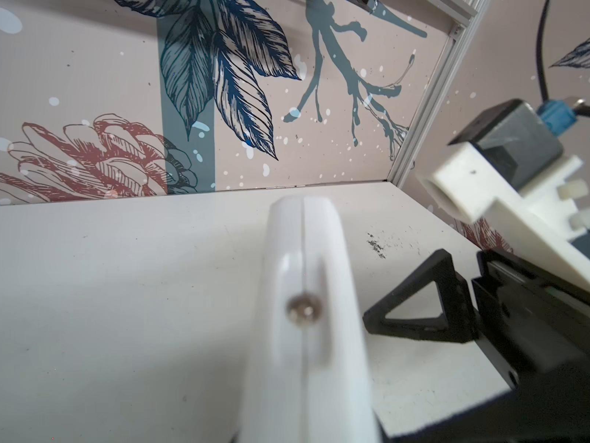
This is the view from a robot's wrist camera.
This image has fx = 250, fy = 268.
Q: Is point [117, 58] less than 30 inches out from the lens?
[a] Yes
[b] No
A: [a] Yes
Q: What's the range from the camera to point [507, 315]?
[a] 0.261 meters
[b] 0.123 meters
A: [b] 0.123 meters
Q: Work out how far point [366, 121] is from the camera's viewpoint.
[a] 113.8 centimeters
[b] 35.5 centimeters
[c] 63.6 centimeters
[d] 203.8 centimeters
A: [c] 63.6 centimeters
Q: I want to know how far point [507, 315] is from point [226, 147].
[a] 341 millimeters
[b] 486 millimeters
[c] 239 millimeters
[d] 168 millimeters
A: [b] 486 millimeters
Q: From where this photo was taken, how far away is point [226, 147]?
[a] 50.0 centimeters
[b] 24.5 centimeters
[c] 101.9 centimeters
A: [a] 50.0 centimeters
